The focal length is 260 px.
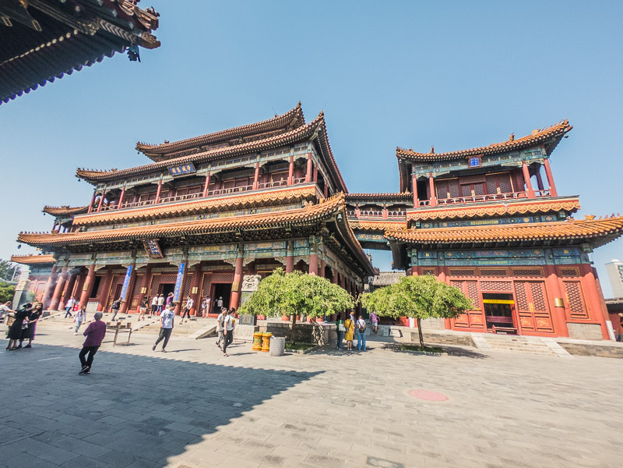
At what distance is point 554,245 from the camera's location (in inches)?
550

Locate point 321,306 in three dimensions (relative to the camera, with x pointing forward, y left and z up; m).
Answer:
(9.32, -0.35, -2.59)

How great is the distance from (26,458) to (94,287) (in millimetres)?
24800

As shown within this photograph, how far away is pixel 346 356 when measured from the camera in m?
9.24

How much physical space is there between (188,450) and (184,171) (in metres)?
21.2

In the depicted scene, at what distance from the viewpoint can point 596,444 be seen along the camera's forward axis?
3.37m

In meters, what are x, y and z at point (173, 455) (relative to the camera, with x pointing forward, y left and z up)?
(2.67, 1.42, -2.28)

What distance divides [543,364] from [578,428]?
23.1ft

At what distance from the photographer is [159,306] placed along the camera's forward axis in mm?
16703

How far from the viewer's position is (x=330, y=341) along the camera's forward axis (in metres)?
12.5

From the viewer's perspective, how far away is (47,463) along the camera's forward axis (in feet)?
7.84

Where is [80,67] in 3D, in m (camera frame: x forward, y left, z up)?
(3.97, 3.54, 2.55)

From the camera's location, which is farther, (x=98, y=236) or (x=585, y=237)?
(x=98, y=236)

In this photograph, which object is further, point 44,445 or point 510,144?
point 510,144

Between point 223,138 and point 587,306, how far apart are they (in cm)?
2512

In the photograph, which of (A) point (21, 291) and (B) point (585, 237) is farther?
(A) point (21, 291)

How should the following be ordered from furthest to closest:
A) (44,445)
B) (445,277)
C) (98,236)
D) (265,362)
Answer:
(98,236) > (445,277) > (265,362) > (44,445)

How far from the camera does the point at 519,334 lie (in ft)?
45.7

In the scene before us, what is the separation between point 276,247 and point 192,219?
8189mm

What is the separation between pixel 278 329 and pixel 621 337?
22338 millimetres

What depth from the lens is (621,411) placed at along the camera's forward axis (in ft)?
15.5

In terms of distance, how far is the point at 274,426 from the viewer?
11.3 ft

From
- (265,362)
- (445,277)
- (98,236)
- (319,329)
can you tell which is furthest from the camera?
(98,236)
